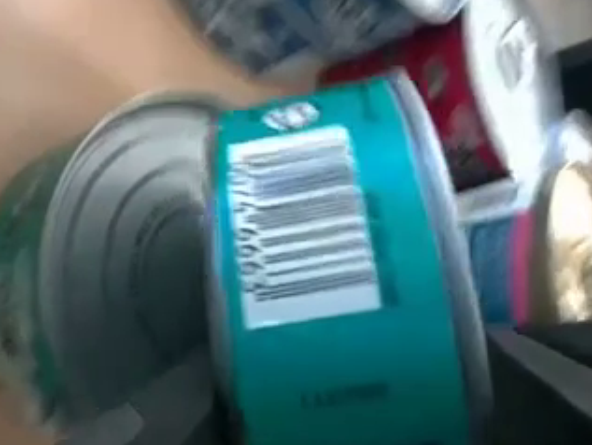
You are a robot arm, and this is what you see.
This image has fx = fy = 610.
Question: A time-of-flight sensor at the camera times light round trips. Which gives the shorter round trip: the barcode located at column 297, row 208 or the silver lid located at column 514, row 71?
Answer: the barcode

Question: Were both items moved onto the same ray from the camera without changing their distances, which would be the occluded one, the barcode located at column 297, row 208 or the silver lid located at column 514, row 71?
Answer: the silver lid

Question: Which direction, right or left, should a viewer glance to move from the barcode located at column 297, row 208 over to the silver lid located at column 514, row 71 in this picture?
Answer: right

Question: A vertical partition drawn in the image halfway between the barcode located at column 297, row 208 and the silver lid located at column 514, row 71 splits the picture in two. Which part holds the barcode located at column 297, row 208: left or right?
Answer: left

